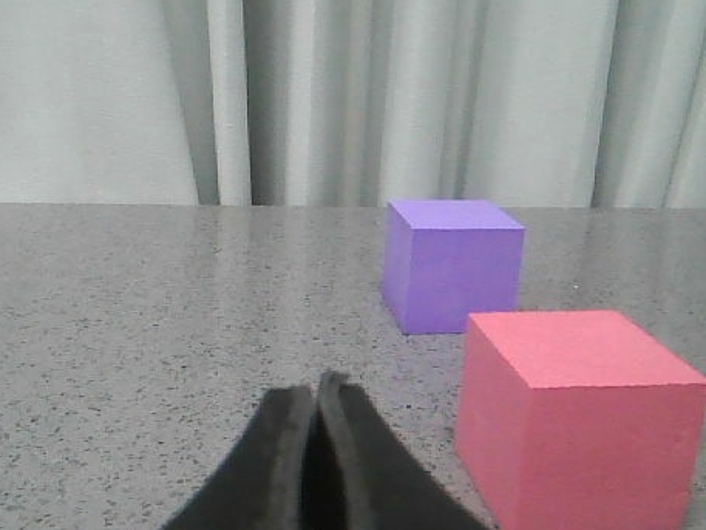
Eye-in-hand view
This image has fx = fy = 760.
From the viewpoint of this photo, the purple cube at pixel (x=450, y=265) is 39.9 centimeters away.
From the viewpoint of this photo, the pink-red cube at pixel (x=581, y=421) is 24.1 centimeters away.
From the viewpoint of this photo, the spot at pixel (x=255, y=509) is 7.9 centimeters away.
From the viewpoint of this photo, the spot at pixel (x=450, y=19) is 62.9 centimeters away.
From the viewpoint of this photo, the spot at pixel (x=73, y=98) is 60.4 centimeters away.
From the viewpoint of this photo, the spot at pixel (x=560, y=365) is 25.0 centimeters away.
